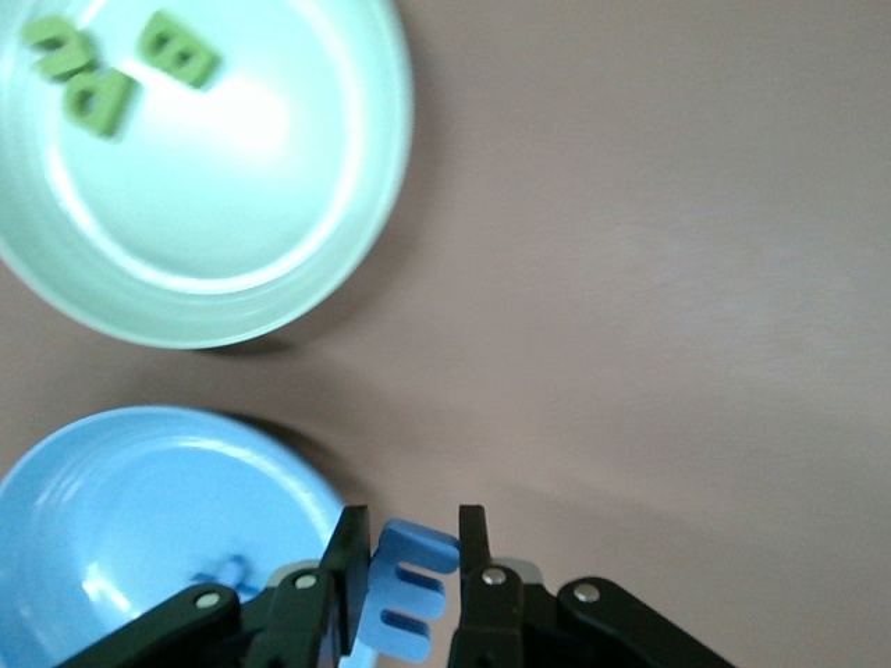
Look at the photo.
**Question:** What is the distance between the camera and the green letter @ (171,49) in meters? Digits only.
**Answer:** 0.237

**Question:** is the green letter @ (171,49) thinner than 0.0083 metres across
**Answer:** No

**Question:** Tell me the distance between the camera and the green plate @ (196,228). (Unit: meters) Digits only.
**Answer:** 0.259

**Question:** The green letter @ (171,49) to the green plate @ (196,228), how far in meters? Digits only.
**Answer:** 0.079

